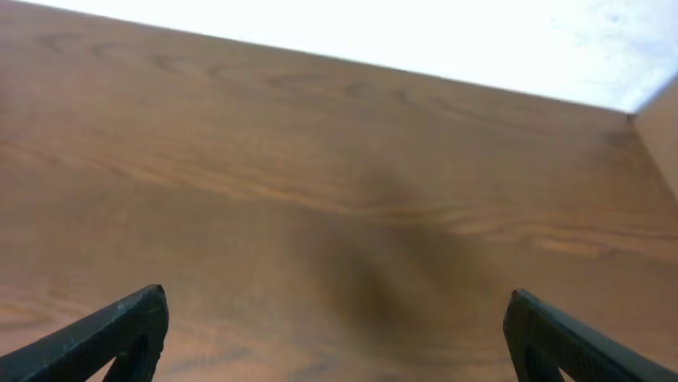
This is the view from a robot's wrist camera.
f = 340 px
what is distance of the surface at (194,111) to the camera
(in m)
0.526m

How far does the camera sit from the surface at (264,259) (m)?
0.400m

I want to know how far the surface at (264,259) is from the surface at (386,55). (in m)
0.446m

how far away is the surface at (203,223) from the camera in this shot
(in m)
0.417m

